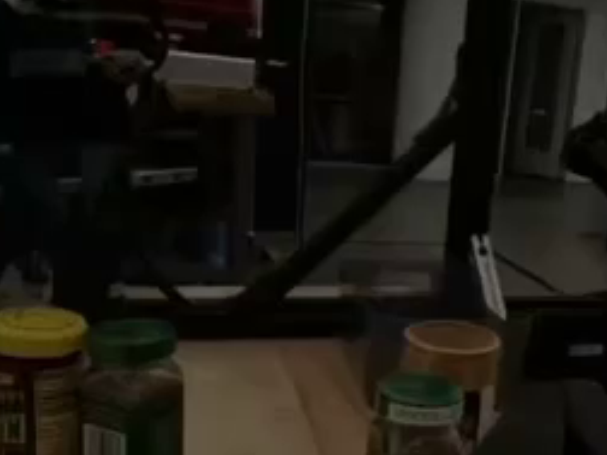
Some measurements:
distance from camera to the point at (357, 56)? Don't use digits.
Four hundred seventy-six centimetres.
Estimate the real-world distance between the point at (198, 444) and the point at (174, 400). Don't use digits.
Eleven centimetres.
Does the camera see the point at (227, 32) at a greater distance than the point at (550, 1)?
No.
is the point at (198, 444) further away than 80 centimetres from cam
No.
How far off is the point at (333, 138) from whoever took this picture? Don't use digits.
Four hundred eighty centimetres.
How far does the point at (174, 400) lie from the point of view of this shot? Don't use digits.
Forty-five centimetres.
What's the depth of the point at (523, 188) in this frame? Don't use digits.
Four hundred fifty-one centimetres.
